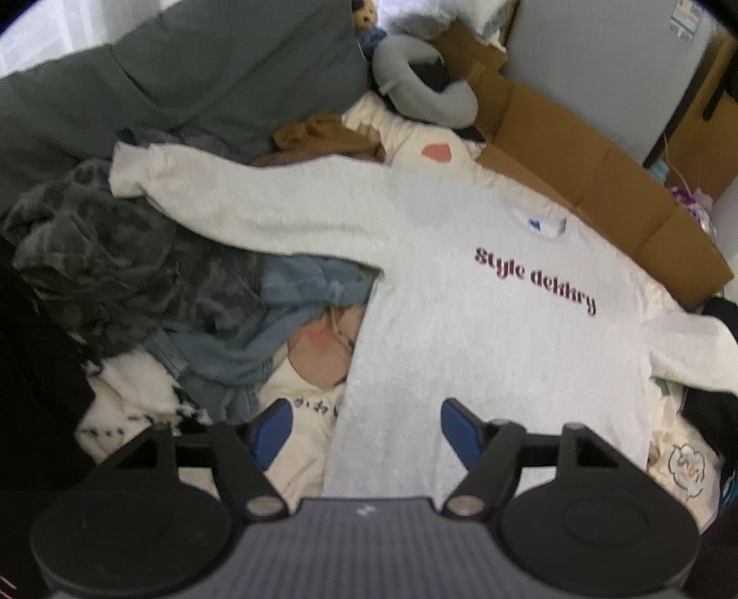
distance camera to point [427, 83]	64.7 centimeters.
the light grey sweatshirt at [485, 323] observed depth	52.3 centimeters.
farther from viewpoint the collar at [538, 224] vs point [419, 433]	The collar at [538, 224].
